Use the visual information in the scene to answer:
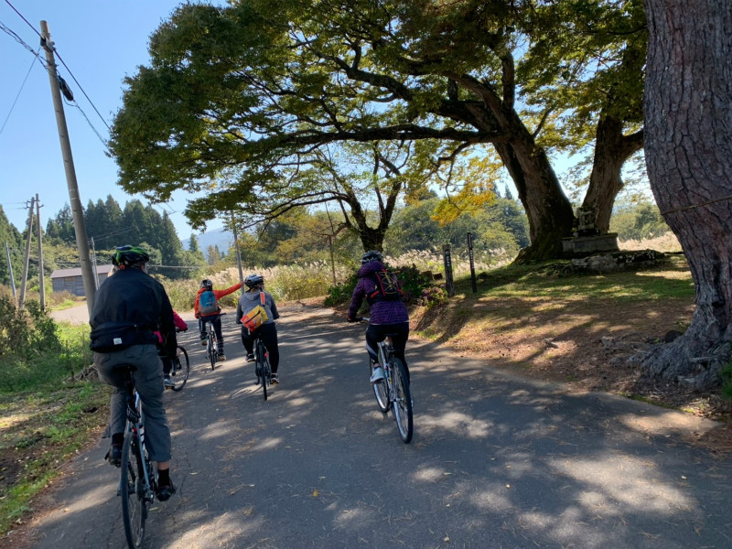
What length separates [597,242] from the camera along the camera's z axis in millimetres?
15438

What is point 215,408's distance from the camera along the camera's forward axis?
20.9 feet

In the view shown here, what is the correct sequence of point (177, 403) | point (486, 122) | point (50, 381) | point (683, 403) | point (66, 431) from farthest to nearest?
point (486, 122) > point (50, 381) > point (177, 403) > point (66, 431) > point (683, 403)

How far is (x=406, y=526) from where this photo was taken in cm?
302

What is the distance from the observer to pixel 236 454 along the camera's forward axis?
4.59m

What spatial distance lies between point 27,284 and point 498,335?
74.0 metres

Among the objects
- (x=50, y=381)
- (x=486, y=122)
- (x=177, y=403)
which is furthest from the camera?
(x=486, y=122)

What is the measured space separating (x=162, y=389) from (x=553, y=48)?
13.2m

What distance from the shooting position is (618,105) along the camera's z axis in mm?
13258

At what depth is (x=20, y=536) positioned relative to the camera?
138 inches

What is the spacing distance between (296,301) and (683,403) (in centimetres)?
2037

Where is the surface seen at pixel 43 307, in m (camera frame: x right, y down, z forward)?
(-8.95, 0.93, 13.34)

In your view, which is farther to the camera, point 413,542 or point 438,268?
point 438,268

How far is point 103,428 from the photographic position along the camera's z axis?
6023 mm

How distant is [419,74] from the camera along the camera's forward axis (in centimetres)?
1283

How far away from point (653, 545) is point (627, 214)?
81950 millimetres

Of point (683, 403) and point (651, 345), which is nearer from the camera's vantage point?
point (683, 403)

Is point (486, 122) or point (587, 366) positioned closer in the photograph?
point (587, 366)

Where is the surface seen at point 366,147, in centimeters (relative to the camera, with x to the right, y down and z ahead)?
(2, -468, 1777)

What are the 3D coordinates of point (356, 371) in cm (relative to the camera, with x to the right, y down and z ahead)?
(-15, 153, 753)

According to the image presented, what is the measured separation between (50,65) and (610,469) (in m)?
11.0

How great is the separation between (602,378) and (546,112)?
50.7ft

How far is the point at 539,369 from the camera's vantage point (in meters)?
6.50
